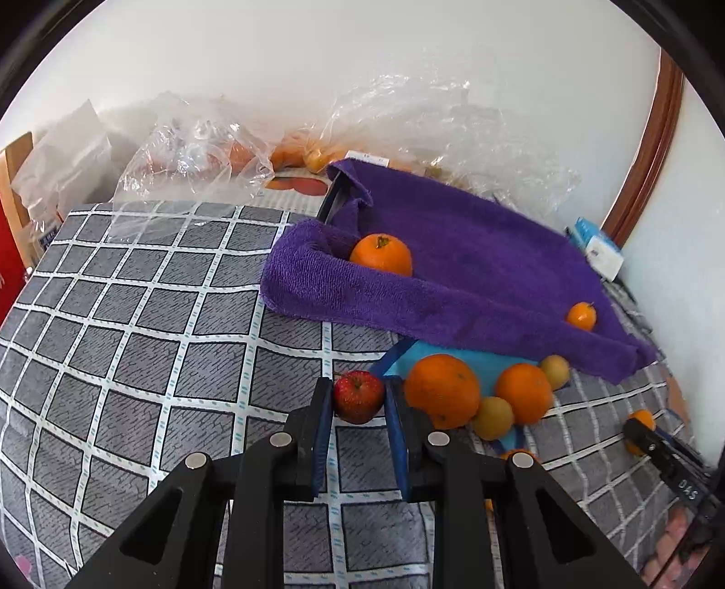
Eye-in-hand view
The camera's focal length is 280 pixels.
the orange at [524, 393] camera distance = 13.3cm.
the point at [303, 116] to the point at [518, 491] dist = 47.0cm.
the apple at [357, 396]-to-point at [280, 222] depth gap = 12.0cm.
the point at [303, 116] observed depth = 36.4cm.
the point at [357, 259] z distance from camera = 17.2cm.
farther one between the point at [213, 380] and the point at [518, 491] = The point at [213, 380].
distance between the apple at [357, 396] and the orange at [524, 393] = 9.9cm.
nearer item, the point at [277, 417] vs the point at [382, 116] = The point at [277, 417].
